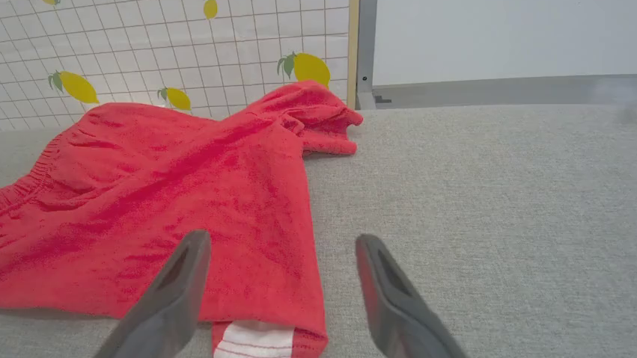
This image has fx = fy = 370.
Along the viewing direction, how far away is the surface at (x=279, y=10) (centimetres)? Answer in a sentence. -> The surface at (x=279, y=10) appears at a camera distance of 79.3 cm.
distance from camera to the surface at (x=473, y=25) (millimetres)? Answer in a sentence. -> The depth of the surface at (x=473, y=25) is 1013 mm.
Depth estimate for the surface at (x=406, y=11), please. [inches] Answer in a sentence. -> In camera coordinates, the surface at (x=406, y=11) has a depth of 38.9 in.
